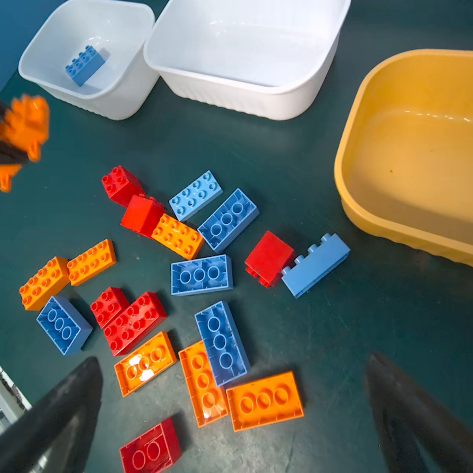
Prompt: If the image were rotated by four quarter turns, would the yellow plastic tub at pixel (461, 171) sit on the left or right?
Response: Right

Prompt: Going by the picture, should the white rounded plastic tub at pixel (101, 101) be shifted right or left to make it less off-centre?
Response: Right

Prompt: If the robot shifts sideways to the camera's left, does it go toward or away from the yellow plastic tub at pixel (461, 171)?
Response: Away from

